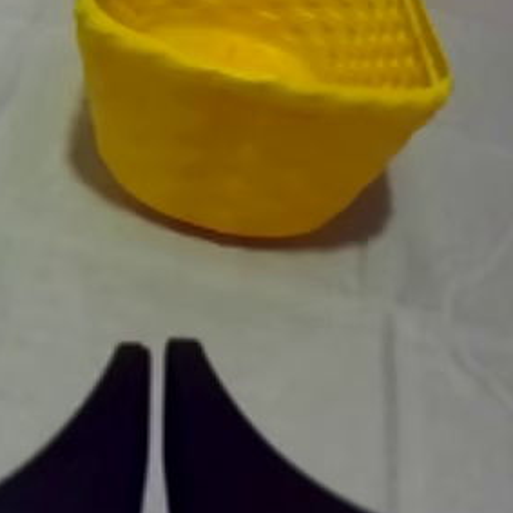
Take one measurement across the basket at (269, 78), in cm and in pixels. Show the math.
Real span ≈ 15.8 cm
Opposite edges: (77, 10), (419, 124)
Span in the image = √((419 − 77)² + (124 − 10)²) = 360 px
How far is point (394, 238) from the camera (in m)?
0.388
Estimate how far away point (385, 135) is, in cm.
30.3
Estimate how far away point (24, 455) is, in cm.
26.3
